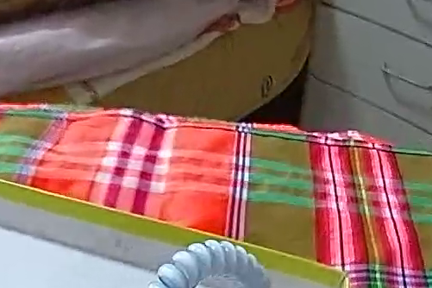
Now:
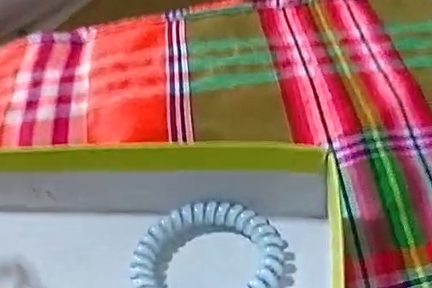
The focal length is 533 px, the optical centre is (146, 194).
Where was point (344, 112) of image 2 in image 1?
[358, 245]
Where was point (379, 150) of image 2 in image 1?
[377, 279]
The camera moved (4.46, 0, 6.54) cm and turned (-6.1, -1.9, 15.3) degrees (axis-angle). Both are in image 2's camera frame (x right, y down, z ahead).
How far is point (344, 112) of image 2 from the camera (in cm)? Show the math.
Same point in image 1: (358, 245)
Lens distortion: too large to triangulate
Estimated depth ~ 21.7 cm
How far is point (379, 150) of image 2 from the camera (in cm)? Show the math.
Same point in image 1: (377, 279)
Lens distortion: too large to triangulate
Estimated depth ~ 20.1 cm
